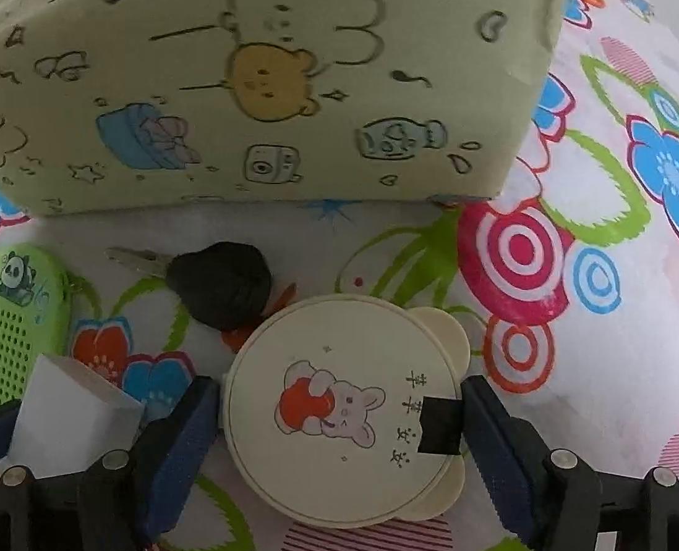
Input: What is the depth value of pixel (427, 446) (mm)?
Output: 104 millimetres
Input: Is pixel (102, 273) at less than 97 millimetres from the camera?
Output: no
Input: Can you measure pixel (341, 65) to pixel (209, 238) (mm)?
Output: 85 millimetres
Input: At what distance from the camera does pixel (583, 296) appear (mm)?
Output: 127 millimetres
